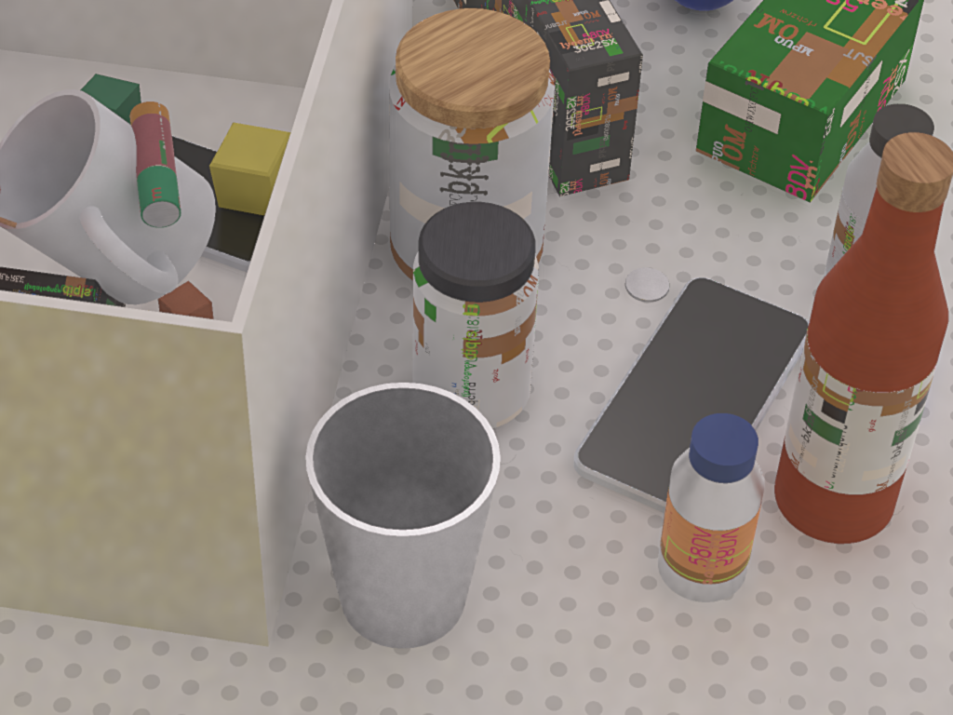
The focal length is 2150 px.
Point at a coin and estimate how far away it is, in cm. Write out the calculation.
Pixel: (647, 285)
Opposite edges: (625, 281), (668, 288)
Span in pixels = sqrt((668 - 625)**2 + (288 - 281)**2) = 44 px
Actual span ~ 2.3 cm
Distance from the camera = focal length * actual span / span in pixels = 2150 * 2.3 / 44 = 112.4 cm
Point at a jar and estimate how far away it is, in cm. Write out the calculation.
Pixel: (476, 307)
Opposite edges: (413, 314), (535, 315)
Span in pixels = sqrt((535 - 413)**2 + (315 - 314)**2) = 122 px
Actual span ~ 5.9 cm
Distance from the camera = focal length * actual span / span in pixels = 2150 * 5.9 / 122 = 104.0 cm
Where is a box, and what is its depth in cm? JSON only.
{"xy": [803, 87], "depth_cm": 116.0}
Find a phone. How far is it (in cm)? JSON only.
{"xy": [688, 384], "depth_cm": 109.9}
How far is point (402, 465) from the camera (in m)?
0.998
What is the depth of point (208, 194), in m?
1.031
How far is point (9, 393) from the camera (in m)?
0.885
